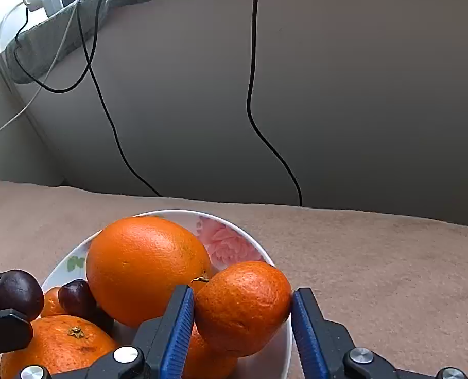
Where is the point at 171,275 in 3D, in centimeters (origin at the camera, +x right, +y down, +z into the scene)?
(-3.0, 4.1, 14.6)

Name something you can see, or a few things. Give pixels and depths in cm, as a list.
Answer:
- dark red fruit [77,295]: 16.0 cm
- large orange [148,268]: 14.4 cm
- pink cloth [443,291]: 15.0 cm
- small mandarin [243,308]: 10.5 cm

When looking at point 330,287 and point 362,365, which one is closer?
point 362,365

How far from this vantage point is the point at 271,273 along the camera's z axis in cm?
11.7

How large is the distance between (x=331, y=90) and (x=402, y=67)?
0.08 metres

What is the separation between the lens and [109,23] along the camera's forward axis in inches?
12.66

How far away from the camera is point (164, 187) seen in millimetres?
497

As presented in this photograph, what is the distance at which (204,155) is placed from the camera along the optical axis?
0.42 m

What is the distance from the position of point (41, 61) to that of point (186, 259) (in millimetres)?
441

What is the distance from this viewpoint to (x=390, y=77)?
0.26m

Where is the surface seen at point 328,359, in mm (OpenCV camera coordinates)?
(26, 46, 74)

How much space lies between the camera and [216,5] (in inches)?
10.83

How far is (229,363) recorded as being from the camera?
132 mm

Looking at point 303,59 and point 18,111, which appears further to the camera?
point 18,111

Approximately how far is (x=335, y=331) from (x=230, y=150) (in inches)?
12.75

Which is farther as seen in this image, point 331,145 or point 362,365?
point 331,145

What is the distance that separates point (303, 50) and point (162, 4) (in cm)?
15.5

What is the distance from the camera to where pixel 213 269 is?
18.5 centimetres
